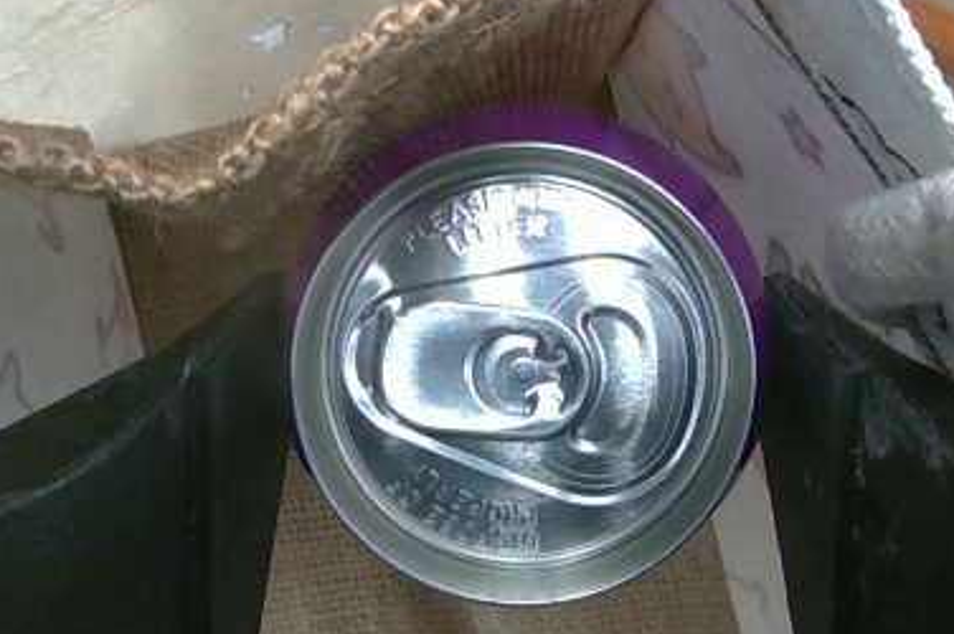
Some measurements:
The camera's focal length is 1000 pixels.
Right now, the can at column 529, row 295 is 38 mm from the gripper tips.
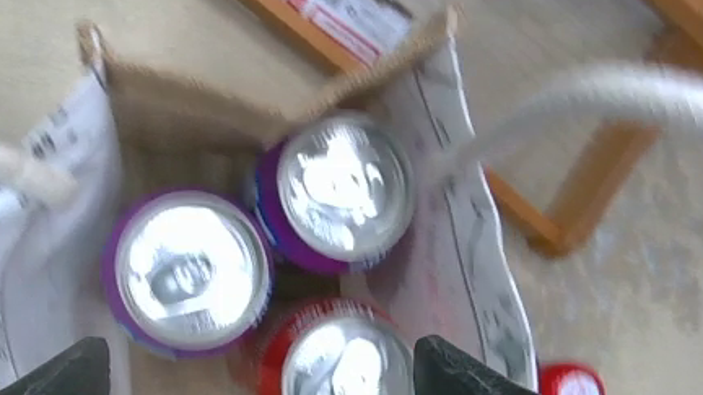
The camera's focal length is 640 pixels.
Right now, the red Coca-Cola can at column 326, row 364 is 92 mm from the gripper tips.
